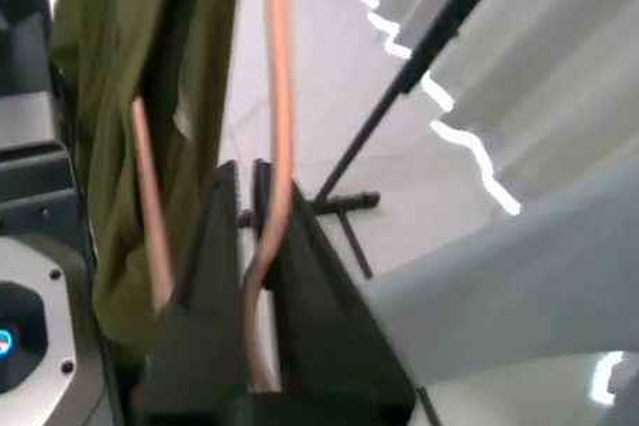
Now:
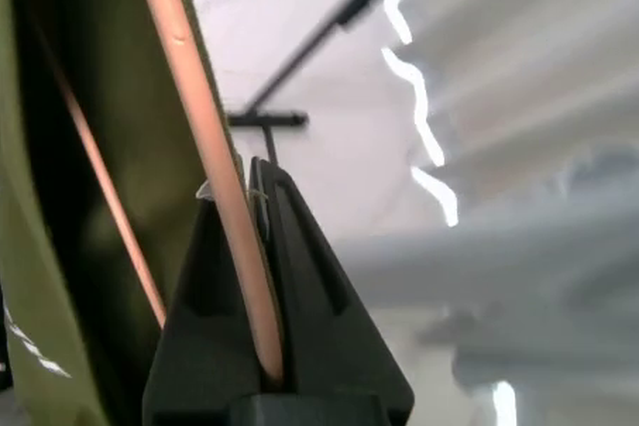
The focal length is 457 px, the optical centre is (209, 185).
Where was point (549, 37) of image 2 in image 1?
[606, 72]
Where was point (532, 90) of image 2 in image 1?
[606, 126]
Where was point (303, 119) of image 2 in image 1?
[375, 198]
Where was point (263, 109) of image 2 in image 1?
[333, 193]
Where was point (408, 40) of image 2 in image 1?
[454, 107]
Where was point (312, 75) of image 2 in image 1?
[368, 156]
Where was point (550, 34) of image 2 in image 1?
[606, 69]
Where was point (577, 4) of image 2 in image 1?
[625, 36]
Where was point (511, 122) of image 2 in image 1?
[593, 161]
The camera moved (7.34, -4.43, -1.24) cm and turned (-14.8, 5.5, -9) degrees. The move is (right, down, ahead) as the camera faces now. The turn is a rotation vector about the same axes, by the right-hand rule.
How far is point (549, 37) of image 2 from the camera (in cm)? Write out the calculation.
In image 1: (606, 72)
Lens distortion: too large to triangulate
Depth by eye ≈ 106.5 cm
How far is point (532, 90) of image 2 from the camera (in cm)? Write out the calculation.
In image 1: (606, 126)
Lens distortion: too large to triangulate
Depth by eye ≈ 110.4 cm
